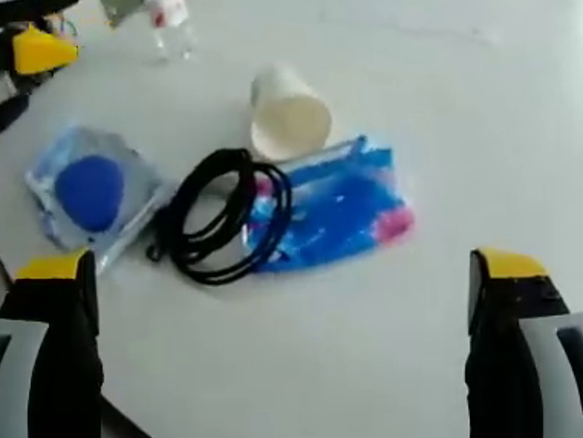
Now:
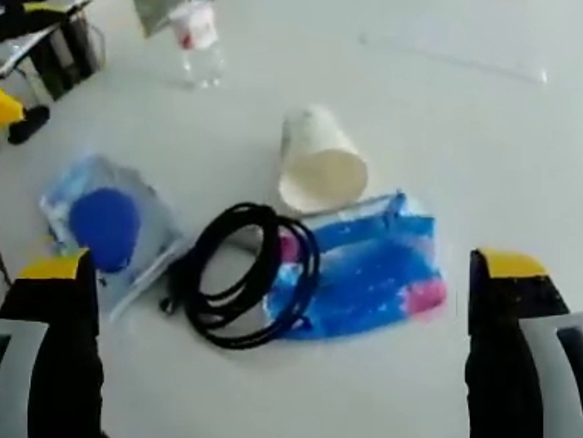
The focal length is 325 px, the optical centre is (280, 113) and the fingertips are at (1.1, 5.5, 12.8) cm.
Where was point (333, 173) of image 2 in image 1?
[298, 118]
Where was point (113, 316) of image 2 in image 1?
[103, 268]
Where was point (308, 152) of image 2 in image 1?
[275, 97]
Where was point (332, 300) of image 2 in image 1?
[306, 231]
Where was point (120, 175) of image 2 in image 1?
[103, 141]
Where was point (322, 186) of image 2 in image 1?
[289, 130]
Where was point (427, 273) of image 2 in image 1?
[391, 202]
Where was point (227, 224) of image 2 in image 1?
[206, 174]
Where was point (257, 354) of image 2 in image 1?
[237, 286]
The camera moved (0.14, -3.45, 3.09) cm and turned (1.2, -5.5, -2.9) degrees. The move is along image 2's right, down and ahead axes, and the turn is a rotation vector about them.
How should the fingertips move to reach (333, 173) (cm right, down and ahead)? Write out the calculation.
Same point in image 1: (298, 118)
Lens distortion: small
Without the rotation = (298, 118) rotated by (-1.2, 5.5, 2.9) degrees = (329, 127)
Shift in y = 127 - 173 = -46 px
Pixels from centre = 127 - 113 = 14 px
Depth = (focal length * move down - pixels from centre * move ahead) / shift = (325 * (-3.45) - 14 * 3.09) / (-46) = (-1121.25 - 43.26) / (-46) = -1164.51 / (-46) = 25.3 cm
Right of the camera ~ 4.2 cm
Down from the camera ~ 4.8 cm
From the fingertips = (right, down, depth) - fingertips = (4.2, 4.8, 25.3) - (1.1, 5.5, 12.8) = (3.1, -0.7, 12.5) cm
Between the fingers? no
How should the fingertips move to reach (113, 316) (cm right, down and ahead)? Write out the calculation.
Same point in image 1: (103, 268)
Lens distortion: too large to triangulate
Estimated depth ~ 19.4 cm
Right of the camera ~ -13.1 cm
Down from the camera ~ 16.0 cm
From the fingertips = (right, down, depth) - fingertips = (-13.1, 16.0, 19.4) - (1.1, 5.5, 12.8) = (-14.2, 10.5, 6.6) cm
Between the fingers? no
